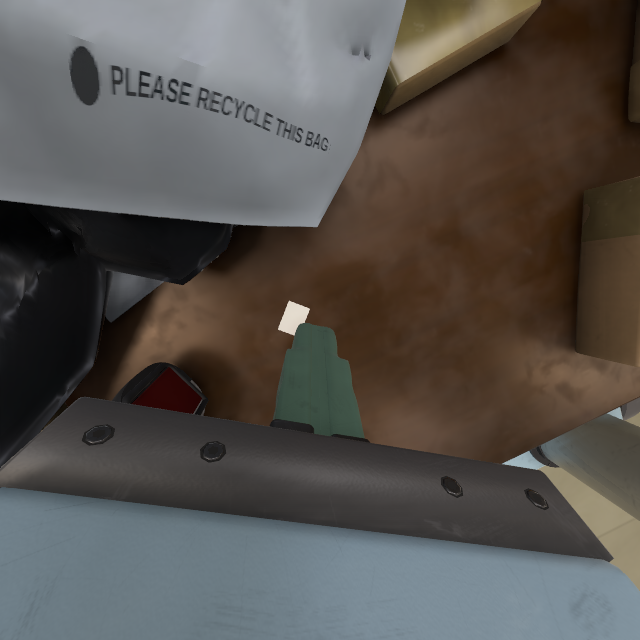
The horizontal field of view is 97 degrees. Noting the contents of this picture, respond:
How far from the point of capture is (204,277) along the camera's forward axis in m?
0.190

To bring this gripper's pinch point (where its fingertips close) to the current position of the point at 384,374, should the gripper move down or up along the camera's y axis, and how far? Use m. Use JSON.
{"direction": "down", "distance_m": 0.030}

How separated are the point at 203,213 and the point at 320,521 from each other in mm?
116

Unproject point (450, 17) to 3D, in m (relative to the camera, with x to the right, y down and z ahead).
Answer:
(0.073, -0.169, 0.157)

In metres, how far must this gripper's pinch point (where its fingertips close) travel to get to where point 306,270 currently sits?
0.064

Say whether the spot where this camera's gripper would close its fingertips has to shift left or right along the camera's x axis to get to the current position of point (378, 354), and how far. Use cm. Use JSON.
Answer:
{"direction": "right", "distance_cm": 4.8}

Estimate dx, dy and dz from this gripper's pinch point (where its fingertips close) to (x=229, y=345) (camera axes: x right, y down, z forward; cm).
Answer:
(-6.0, 0.7, 4.5)

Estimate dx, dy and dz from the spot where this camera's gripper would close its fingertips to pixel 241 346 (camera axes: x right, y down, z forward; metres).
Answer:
(-0.052, 0.007, 0.047)

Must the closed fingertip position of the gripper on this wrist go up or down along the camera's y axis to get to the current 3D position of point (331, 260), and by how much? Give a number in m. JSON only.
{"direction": "up", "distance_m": 0.053}

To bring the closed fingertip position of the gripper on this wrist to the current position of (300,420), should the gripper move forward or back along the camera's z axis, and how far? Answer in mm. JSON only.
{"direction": "back", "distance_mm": 69}

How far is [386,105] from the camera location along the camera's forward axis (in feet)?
0.581

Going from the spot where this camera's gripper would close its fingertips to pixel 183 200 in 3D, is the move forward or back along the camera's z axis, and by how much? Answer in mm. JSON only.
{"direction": "back", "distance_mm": 44}

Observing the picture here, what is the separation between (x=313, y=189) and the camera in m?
0.130

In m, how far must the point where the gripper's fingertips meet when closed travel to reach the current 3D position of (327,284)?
0.061

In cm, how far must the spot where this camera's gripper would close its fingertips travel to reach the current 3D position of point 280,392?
6.1

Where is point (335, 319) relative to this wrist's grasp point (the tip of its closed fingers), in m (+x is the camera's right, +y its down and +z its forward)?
(0.015, -0.012, 0.052)

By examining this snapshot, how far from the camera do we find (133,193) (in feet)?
0.326

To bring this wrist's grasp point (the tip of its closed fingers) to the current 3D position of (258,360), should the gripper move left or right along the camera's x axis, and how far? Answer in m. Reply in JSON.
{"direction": "left", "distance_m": 0.040}

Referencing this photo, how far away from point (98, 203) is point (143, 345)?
4.67 inches

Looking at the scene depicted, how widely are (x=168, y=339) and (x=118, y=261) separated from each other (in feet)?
0.218
